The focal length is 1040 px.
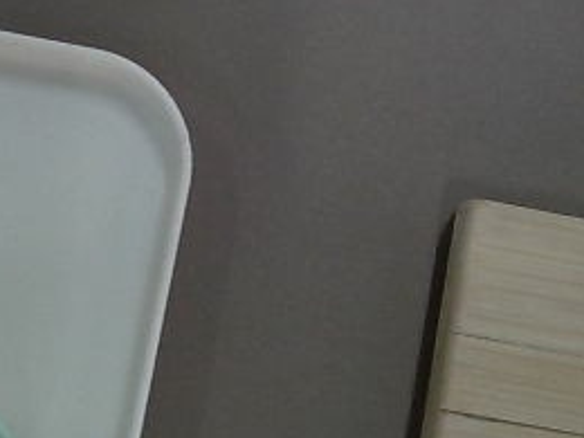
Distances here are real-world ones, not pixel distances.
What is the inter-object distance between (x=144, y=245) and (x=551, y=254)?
0.12 meters

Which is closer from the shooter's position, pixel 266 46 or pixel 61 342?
pixel 61 342

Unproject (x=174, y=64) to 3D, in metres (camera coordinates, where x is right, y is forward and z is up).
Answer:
(-0.037, 0.322, 0.048)

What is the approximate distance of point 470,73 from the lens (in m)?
0.33

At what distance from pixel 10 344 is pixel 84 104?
0.08 m

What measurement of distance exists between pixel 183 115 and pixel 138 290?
5.6cm

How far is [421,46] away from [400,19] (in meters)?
0.01

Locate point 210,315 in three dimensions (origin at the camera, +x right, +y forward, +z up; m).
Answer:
(-0.025, 0.315, -0.029)

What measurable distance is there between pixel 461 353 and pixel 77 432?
11.5 centimetres

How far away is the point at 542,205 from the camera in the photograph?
0.33 meters

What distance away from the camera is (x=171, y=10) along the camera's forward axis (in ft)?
1.06

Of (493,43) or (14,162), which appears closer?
(14,162)

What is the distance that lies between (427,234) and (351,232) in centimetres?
2.4

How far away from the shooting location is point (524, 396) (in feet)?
1.01

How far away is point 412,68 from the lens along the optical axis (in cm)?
33.2

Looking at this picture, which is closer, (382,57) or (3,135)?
(3,135)

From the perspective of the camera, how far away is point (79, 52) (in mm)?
310

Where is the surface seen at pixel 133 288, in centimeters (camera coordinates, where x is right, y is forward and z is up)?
(-4.8, 31.0, -2.1)

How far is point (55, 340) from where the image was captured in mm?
306

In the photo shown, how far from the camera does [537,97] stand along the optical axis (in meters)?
0.34

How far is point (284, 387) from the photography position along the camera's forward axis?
12.43 inches
